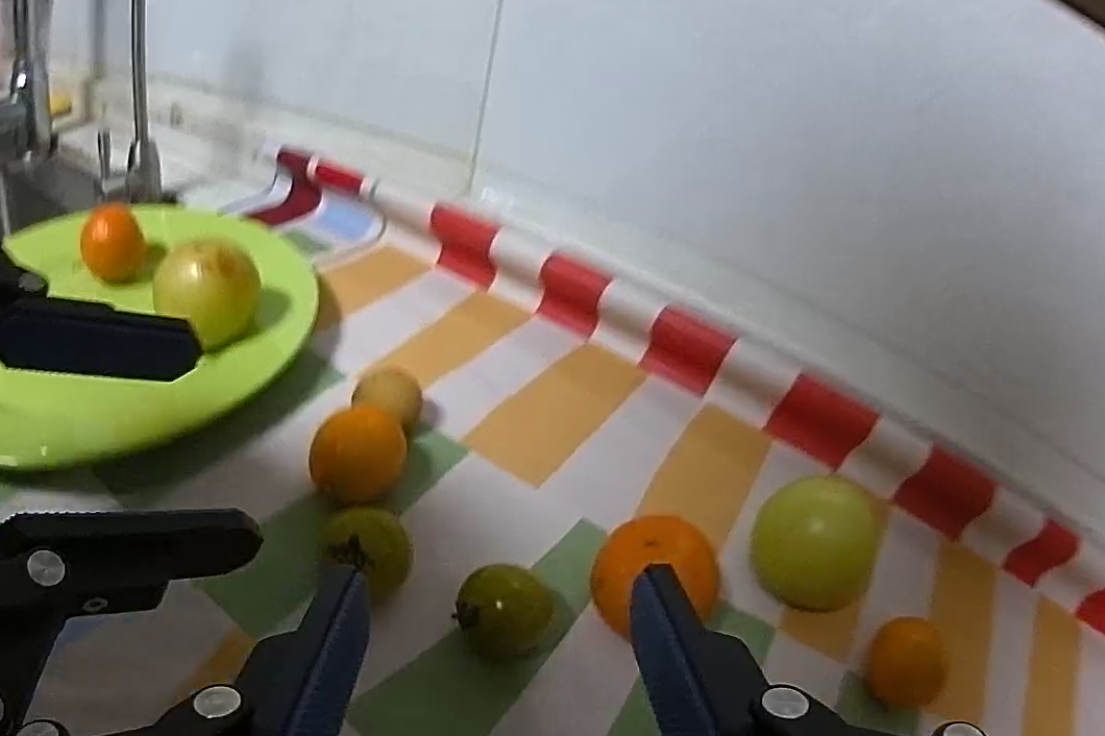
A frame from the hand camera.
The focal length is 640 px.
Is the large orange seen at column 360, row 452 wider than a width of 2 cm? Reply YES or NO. YES
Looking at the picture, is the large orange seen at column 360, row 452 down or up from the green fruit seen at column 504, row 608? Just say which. Up
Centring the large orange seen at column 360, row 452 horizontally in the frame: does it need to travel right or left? Right
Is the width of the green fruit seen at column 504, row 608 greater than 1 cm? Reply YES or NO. YES
